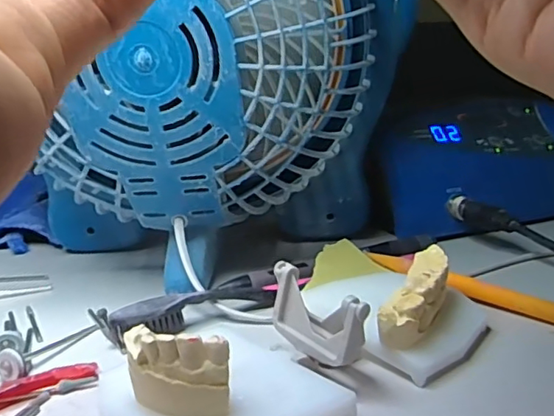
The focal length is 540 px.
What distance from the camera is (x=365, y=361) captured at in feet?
0.683

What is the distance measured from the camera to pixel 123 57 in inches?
9.05

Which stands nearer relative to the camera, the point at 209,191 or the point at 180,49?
the point at 180,49

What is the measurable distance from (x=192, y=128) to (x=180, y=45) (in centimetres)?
3.6

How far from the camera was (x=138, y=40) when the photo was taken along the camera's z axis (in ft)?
0.747

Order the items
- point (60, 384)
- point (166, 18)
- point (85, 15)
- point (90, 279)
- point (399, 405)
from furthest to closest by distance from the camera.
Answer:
1. point (90, 279)
2. point (166, 18)
3. point (60, 384)
4. point (399, 405)
5. point (85, 15)

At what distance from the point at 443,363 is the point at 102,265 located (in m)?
0.226

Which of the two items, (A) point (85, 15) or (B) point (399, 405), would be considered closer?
(A) point (85, 15)

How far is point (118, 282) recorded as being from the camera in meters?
0.312

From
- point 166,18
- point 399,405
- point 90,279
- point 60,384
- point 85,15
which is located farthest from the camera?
point 90,279

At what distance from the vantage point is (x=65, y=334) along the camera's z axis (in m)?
0.253

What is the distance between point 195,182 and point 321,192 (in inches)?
4.45

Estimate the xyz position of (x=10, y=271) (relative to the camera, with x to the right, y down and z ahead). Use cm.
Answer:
(-16.1, 3.9, 34.2)

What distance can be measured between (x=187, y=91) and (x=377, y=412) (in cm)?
14.8

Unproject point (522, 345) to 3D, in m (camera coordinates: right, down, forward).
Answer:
(0.099, 0.055, 0.211)

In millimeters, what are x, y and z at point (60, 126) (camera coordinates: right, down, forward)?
(-96, -36, 249)

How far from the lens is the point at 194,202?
10.45 inches

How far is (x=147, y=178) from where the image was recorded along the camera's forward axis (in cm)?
25.6

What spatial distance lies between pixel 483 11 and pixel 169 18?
140mm

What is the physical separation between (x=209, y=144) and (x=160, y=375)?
0.121 m

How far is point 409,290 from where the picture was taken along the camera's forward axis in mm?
200

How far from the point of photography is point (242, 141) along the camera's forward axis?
247 millimetres

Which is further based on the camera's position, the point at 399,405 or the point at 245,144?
the point at 245,144
